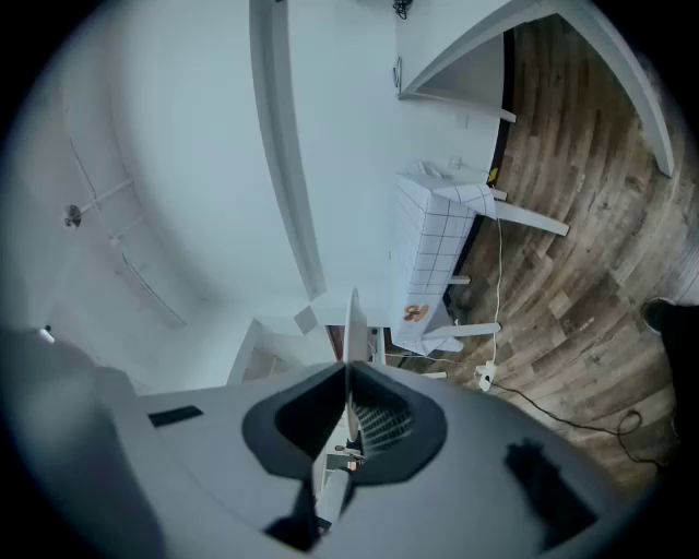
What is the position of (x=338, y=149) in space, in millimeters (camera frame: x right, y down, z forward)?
(-74, -673, 739)

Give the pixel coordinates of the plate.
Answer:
[351,329]

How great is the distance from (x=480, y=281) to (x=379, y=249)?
2.599 feet

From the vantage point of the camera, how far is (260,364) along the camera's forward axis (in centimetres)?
237.1

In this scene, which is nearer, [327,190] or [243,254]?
[327,190]

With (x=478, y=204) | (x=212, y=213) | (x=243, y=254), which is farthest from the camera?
(x=243, y=254)

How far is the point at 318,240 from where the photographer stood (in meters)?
1.163

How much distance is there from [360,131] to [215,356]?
6.364ft

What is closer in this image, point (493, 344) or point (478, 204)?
point (478, 204)

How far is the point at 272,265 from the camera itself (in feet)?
3.794

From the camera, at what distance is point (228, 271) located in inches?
47.22

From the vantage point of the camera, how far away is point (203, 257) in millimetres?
1091

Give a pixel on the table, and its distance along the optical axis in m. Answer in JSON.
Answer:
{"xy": [441, 247], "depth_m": 0.426}

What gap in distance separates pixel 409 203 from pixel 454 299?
1.257 meters

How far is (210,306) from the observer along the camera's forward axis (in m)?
1.485

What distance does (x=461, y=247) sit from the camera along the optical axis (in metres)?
0.431

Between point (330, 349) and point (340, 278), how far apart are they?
131.1cm

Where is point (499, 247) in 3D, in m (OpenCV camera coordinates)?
(0.926, -0.187, 0.825)

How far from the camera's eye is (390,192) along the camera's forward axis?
895mm
